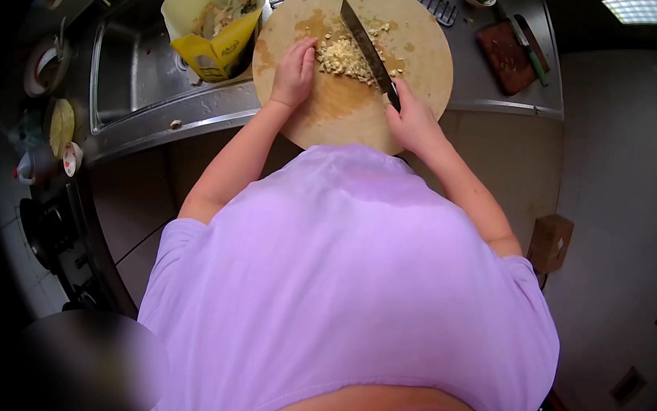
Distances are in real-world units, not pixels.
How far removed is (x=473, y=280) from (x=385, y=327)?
91 mm

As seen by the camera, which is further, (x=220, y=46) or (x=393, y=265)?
(x=220, y=46)

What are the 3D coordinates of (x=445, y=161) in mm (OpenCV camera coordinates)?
(165, -63, 313)

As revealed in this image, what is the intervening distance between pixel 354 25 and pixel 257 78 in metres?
0.207

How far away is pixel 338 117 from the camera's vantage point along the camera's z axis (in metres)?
0.430

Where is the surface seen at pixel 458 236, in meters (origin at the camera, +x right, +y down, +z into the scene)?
(0.122, 0.031, 0.207)

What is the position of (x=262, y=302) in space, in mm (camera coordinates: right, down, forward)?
(-47, 67, 155)

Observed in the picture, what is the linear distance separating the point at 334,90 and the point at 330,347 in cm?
40.8

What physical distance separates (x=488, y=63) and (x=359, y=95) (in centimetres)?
36.4

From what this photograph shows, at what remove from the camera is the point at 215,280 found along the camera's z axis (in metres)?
0.164

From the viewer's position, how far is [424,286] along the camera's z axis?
0.571ft

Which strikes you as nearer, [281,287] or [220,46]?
[281,287]

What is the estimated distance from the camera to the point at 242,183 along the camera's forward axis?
0.299 meters

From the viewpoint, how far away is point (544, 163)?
1.348 metres

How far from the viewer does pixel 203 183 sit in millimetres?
294

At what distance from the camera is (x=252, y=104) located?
18.48 inches

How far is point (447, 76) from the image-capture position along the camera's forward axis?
40.4cm

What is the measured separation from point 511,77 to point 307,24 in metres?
0.514

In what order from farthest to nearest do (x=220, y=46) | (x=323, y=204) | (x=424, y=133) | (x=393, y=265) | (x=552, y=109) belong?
(x=552, y=109) > (x=220, y=46) > (x=424, y=133) > (x=323, y=204) > (x=393, y=265)

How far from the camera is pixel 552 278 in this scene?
4.523 feet

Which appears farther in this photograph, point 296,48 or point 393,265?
point 296,48

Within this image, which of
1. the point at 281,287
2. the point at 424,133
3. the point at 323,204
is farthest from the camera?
the point at 424,133

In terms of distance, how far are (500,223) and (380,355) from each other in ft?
0.938
